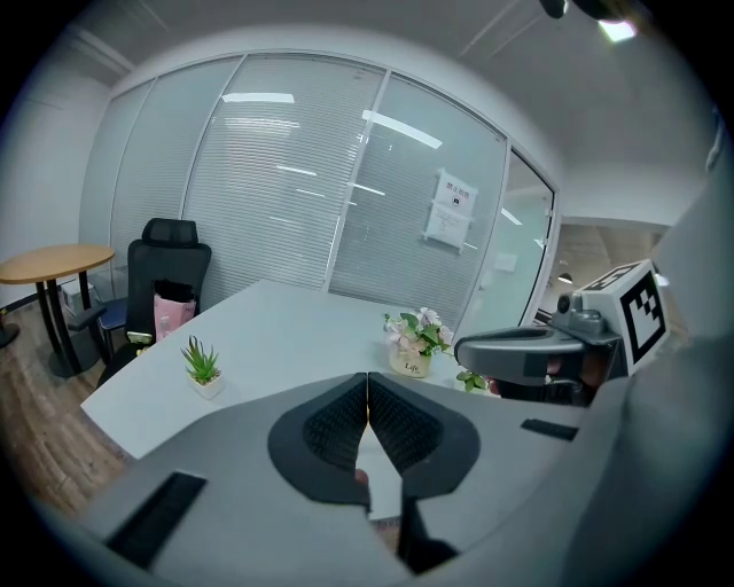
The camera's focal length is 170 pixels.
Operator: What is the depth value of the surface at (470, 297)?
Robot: 1238 millimetres.
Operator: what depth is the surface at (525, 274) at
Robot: 1465 millimetres.
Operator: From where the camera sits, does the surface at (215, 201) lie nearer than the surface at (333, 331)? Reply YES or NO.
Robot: NO.
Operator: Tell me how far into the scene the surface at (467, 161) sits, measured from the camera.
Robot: 964 millimetres.
